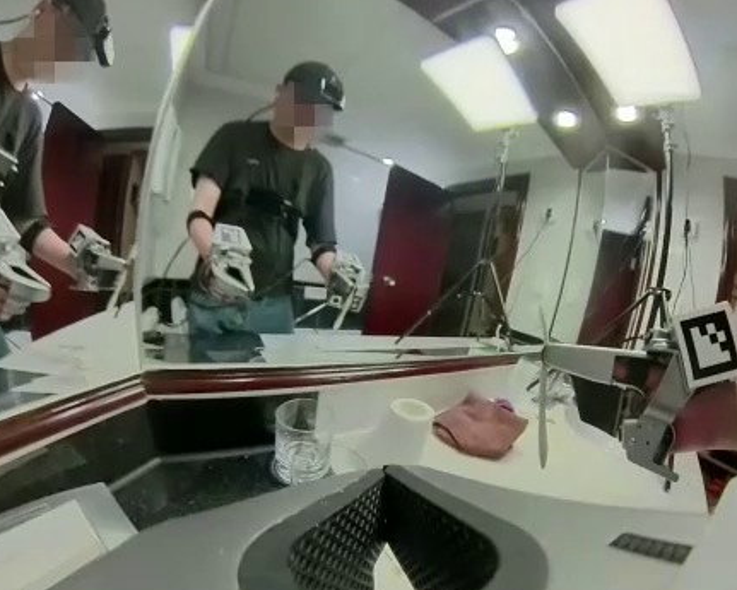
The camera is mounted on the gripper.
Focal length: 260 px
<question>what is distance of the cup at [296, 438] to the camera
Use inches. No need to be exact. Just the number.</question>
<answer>11</answer>
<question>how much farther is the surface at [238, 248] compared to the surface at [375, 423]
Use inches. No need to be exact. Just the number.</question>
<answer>6</answer>
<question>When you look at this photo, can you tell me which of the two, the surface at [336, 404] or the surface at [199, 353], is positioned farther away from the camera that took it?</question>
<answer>surface at [199, 353]</answer>
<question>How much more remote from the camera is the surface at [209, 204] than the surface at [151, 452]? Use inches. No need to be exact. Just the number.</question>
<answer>18</answer>
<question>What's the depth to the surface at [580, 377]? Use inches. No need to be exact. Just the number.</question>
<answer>8</answer>
